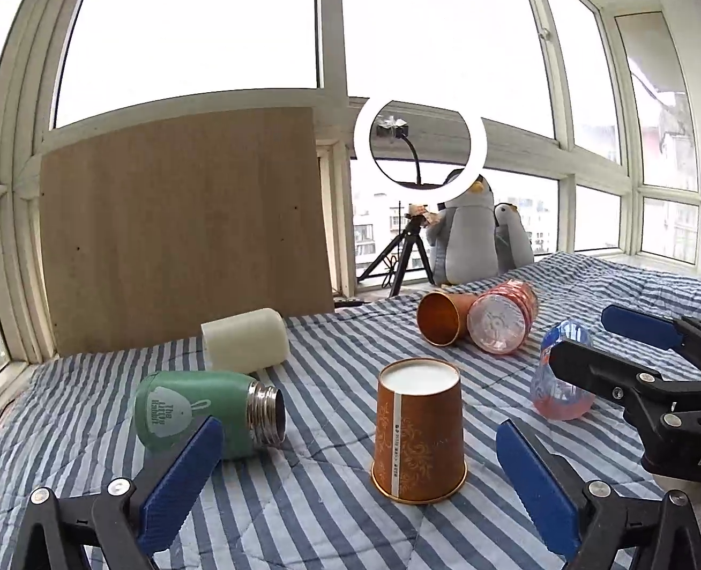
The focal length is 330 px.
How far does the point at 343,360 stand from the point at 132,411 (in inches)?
10.62

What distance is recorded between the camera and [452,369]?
20.7 cm

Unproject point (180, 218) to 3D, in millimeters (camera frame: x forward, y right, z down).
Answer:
(506, -289, -119)

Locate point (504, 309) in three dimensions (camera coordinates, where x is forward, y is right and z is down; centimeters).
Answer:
(37.3, 18.8, 2.7)

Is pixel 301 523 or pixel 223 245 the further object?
pixel 223 245

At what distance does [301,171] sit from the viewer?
580mm

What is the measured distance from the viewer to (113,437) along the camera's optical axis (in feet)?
0.807

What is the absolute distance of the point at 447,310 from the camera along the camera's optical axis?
44.8cm

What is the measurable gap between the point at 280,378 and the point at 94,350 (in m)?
0.387

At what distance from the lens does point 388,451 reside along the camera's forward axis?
191 mm

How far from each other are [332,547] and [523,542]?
12.0cm

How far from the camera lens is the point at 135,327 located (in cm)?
48.4

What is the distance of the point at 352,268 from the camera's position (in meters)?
0.718

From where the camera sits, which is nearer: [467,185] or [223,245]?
[223,245]

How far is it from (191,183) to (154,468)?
1.775 feet

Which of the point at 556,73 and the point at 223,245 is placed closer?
the point at 223,245

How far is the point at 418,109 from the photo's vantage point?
2.332 ft

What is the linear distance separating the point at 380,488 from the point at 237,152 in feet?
1.811

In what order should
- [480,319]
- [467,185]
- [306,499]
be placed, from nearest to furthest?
1. [306,499]
2. [480,319]
3. [467,185]

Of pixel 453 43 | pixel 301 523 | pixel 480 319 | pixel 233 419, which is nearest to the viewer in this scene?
pixel 301 523

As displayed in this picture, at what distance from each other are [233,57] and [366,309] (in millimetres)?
594

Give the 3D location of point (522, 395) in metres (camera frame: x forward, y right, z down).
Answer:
(0.293, 0.177, 0.111)

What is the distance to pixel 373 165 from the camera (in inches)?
24.81
